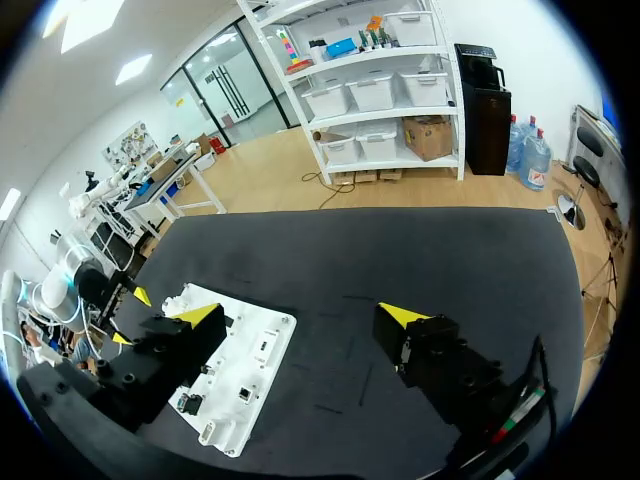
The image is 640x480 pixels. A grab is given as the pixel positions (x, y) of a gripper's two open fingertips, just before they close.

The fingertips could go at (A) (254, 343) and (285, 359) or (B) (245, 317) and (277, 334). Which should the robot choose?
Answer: A

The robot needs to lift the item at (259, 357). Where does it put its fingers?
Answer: [[262, 369], [278, 329]]

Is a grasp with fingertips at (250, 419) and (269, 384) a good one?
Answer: No

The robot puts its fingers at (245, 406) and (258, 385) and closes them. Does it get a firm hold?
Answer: Yes

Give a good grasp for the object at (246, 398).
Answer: [[233, 396], [268, 391]]

